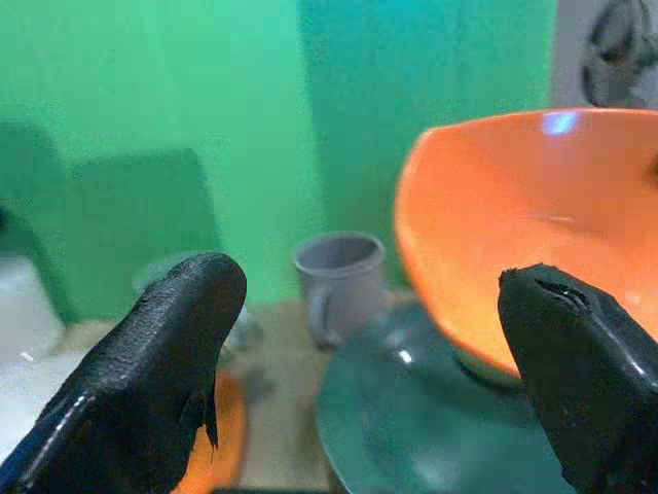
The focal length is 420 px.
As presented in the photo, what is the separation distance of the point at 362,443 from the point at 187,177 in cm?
30.0

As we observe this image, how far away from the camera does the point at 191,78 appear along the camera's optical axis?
38.5 cm

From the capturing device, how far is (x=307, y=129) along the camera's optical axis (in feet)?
1.336

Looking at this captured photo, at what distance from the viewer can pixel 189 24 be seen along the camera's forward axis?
0.367m

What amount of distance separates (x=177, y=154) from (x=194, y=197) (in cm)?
4.5

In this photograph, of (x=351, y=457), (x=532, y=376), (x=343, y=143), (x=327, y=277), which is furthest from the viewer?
(x=343, y=143)

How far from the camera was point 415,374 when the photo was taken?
1.062 feet

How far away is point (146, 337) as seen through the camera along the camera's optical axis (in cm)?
6.5

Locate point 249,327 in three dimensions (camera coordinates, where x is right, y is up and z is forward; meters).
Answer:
(-0.087, -0.085, 0.442)

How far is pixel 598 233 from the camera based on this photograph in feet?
0.835

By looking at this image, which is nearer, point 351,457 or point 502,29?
point 351,457

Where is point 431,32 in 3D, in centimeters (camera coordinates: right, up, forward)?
(8.8, 19.1, 37.2)

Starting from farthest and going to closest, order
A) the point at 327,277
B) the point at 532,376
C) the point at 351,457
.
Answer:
1. the point at 327,277
2. the point at 351,457
3. the point at 532,376

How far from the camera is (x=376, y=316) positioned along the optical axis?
0.358 meters

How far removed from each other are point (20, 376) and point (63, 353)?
0.134 meters

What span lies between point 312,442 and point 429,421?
0.084 m

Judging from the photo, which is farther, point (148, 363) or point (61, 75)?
point (61, 75)

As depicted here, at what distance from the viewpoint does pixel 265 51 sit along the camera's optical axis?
379 mm

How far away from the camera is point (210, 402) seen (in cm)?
8.2

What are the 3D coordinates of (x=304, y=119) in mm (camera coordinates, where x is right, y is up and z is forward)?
(-27, 122, 404)

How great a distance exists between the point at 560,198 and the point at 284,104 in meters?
0.255

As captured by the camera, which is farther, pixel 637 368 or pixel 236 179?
pixel 236 179

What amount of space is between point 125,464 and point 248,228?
1.288 ft
